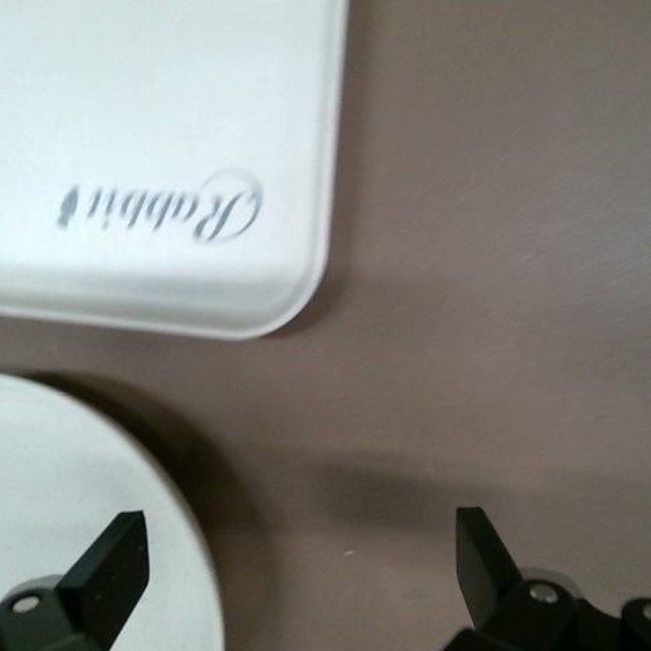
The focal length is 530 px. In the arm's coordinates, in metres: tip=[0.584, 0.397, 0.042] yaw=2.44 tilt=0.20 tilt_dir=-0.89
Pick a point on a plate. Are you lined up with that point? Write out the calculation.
Plate: at (15, 475)
Spot straight below the gripper: (331, 468)
Error right in the picture: about -0.143 m
Error up in the picture: about -0.010 m
Picture right, in the arm's axes = (cos(yaw), sin(yaw)) = (cos(2.44), sin(2.44)) = (-0.764, 0.645)
Picture up, in the arm's axes = (-sin(yaw), cos(yaw)) = (-0.645, -0.764)
Move = error right * picture right + error up * picture up = -0.143 * (-0.764, 0.645) + (-0.010) * (-0.645, -0.764) = (0.116, -0.085) m
Target = tip + move = (0.584, 0.397) + (0.116, -0.085) = (0.700, 0.312) m
Distance to move = sqrt(0.116^2 + (-0.085)^2) = 0.144 m
Lined up (within 0.02 m)? 0.144 >= 0.02, so no
